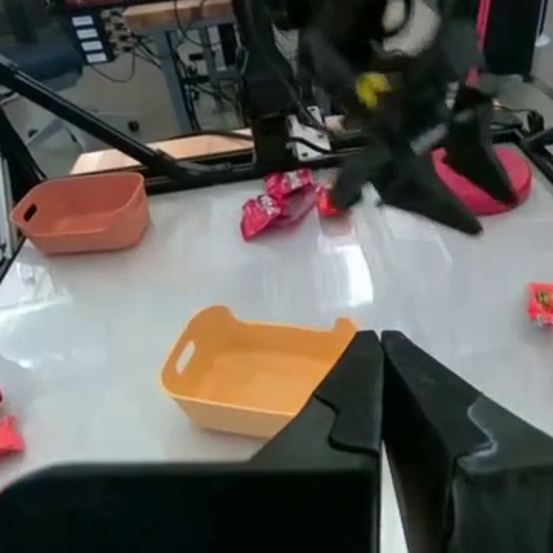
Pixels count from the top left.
If this photo were cut into a left photo and a right photo, which one, left or right, would the red candy located at <546, 294> mostly be missing from?
Left
If you swept your gaze across the photo from one side edge to the other, which edge, right or left, should you start from to reach the red candy located at <546, 294> as early as possible?
Right
